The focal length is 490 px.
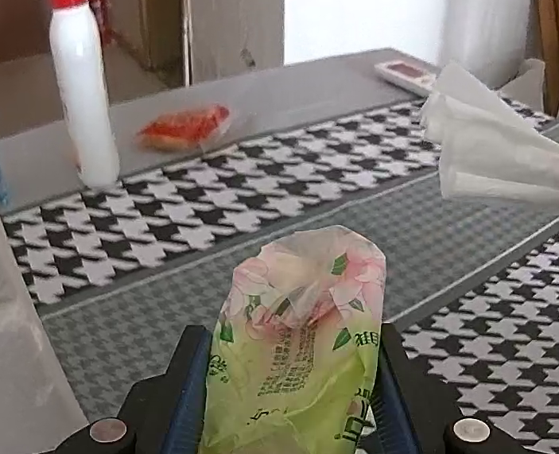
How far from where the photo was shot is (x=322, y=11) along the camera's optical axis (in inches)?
56.40

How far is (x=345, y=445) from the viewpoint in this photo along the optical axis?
0.095 m

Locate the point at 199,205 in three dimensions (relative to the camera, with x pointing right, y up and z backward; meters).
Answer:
(-0.060, 0.016, -0.365)

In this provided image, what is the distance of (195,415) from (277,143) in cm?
36.5

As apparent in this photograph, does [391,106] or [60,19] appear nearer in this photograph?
[60,19]

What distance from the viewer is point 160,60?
108.19 inches

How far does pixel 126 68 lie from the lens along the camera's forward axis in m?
2.851

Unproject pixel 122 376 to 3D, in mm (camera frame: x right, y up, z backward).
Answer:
(-83, -79, -240)

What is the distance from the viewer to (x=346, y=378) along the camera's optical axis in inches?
3.93

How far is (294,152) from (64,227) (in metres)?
0.206

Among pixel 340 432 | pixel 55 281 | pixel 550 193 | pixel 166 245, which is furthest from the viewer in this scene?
pixel 166 245

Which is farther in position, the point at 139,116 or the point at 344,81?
the point at 344,81

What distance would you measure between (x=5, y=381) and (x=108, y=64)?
321.7 centimetres

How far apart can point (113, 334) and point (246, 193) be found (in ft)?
0.525

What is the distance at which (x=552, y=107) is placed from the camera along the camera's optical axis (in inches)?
81.55

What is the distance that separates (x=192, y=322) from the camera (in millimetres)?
272

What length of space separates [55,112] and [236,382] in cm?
260.4

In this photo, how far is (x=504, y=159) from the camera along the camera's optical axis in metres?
0.170

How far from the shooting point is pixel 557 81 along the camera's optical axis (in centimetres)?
204.5

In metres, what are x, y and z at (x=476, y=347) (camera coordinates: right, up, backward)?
(0.110, -0.068, -0.253)

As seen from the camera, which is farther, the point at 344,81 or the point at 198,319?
the point at 344,81

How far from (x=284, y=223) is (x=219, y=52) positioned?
5.525ft

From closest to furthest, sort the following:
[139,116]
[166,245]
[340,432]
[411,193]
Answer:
[340,432], [166,245], [411,193], [139,116]
